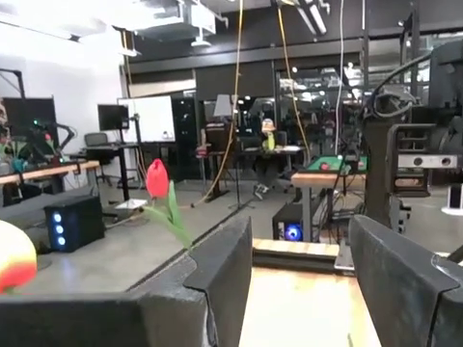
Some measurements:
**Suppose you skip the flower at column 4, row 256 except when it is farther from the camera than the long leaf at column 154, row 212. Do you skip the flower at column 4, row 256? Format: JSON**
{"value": "yes"}

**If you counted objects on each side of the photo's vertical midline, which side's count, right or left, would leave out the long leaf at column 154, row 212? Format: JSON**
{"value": "right"}

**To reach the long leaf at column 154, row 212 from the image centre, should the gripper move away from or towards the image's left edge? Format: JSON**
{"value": "towards"}

